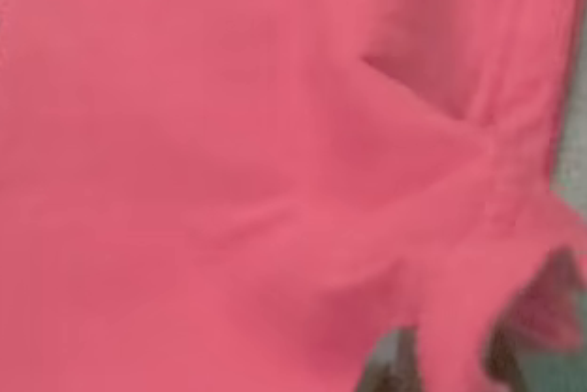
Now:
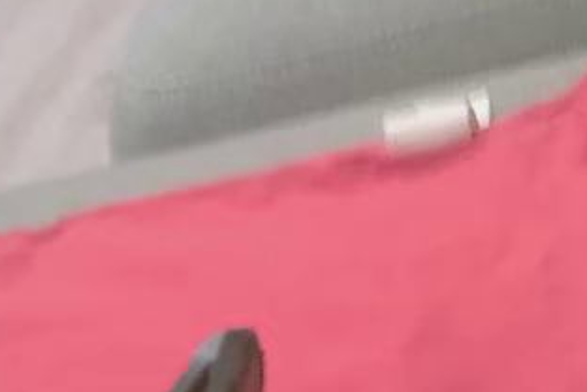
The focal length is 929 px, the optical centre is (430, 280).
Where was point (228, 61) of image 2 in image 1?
out of view
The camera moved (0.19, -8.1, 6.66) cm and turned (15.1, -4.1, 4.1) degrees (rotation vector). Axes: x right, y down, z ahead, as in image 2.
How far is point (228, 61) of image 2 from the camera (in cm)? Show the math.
Match in image 1: out of view, so can't triangulate
Depth ≈ 48.8 cm
